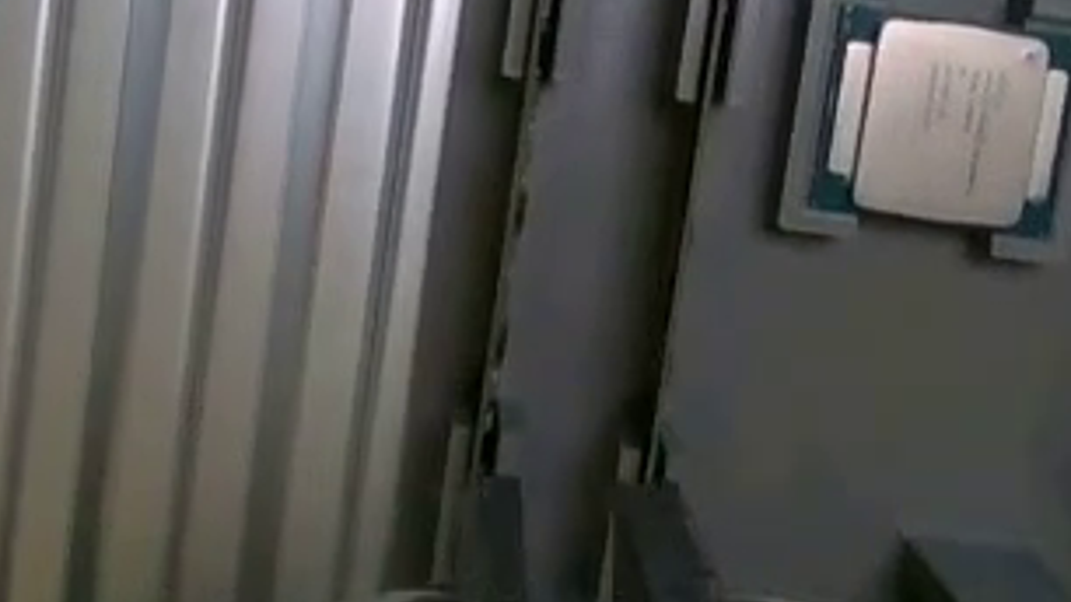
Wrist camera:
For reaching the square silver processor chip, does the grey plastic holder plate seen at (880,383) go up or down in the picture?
up

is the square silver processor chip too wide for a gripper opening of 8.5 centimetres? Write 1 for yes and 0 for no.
0

